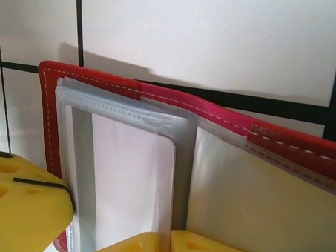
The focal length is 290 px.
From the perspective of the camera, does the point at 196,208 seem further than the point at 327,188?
Yes

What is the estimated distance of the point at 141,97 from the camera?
0.307 ft

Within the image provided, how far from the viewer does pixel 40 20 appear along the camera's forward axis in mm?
144

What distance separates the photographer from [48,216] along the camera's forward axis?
0.371ft

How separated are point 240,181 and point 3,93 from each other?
0.181 meters

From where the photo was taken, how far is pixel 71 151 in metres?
0.117

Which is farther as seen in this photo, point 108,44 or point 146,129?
point 108,44

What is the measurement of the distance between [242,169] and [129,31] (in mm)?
61

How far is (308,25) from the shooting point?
63mm

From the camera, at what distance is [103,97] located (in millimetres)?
99

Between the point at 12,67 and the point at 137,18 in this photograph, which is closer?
the point at 137,18

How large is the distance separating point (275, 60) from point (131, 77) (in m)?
0.052

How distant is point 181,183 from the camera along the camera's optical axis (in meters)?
0.087

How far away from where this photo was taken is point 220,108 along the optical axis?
0.076 m

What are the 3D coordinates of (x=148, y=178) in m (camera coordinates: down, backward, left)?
(0.017, -0.096, 0.006)

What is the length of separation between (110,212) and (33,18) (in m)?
0.106

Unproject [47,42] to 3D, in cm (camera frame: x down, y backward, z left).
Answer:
(-4.1, -14.2, 5.9)

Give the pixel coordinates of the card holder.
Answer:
(93, 81)
